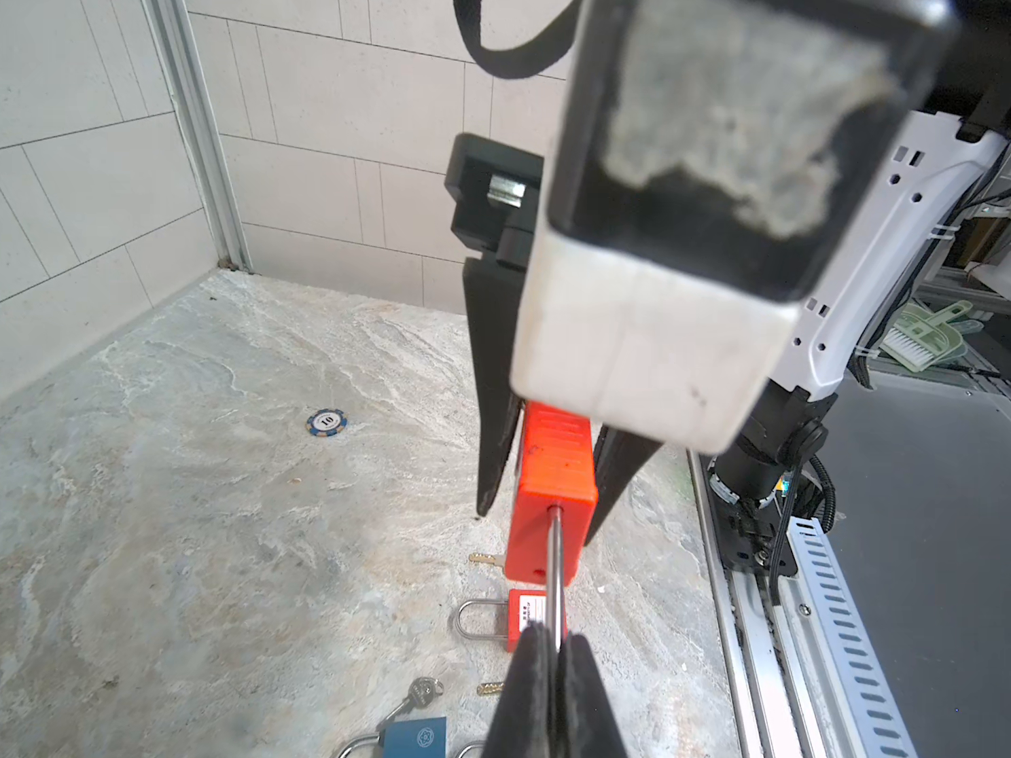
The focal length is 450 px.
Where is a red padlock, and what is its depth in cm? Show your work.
Location: (552, 491)
Endpoints: (517, 491), (597, 501)
Span in pixels = sqrt((597 - 517)**2 + (501 - 491)**2) = 81 px
True span ~ 2.0 cm
Distance = focal length * true span / span in pixels = 450 * 2.0 / 81 = 11.1 cm
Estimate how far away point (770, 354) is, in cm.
6.1
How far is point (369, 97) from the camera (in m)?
0.62
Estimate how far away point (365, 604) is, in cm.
36.6
